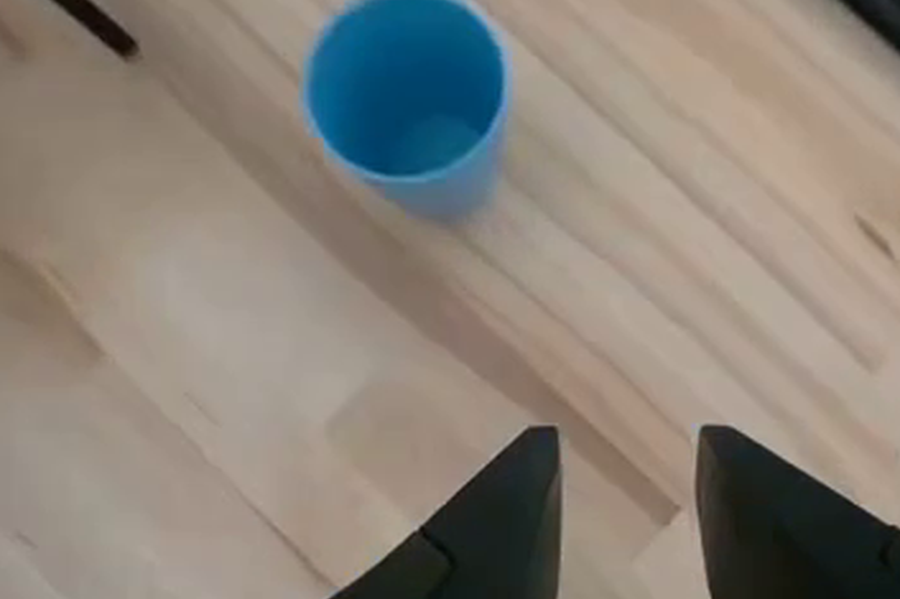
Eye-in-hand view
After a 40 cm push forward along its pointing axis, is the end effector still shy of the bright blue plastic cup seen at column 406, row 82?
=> no
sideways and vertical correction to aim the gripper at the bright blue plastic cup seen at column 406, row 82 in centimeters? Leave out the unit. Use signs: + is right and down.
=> -8.2, -2.1
